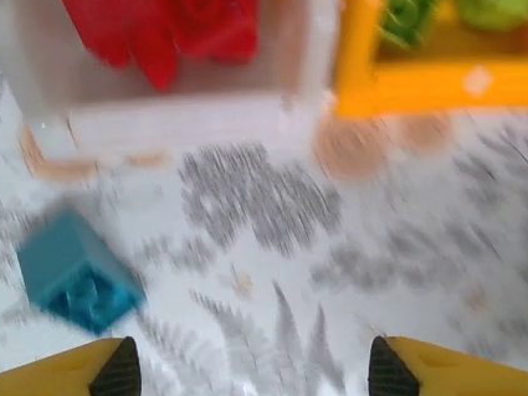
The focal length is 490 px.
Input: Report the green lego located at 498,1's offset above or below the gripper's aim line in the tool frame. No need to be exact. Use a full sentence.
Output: The gripper's vertical error to the green lego located at 498,1, expressed in its own frame, is 5 centimetres up.
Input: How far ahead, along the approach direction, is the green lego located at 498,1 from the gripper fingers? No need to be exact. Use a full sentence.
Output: For the fingertips to be even with the green lego located at 498,1, the arm must advance 17 centimetres.
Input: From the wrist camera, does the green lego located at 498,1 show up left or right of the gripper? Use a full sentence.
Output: The green lego located at 498,1 lies to the gripper's right.
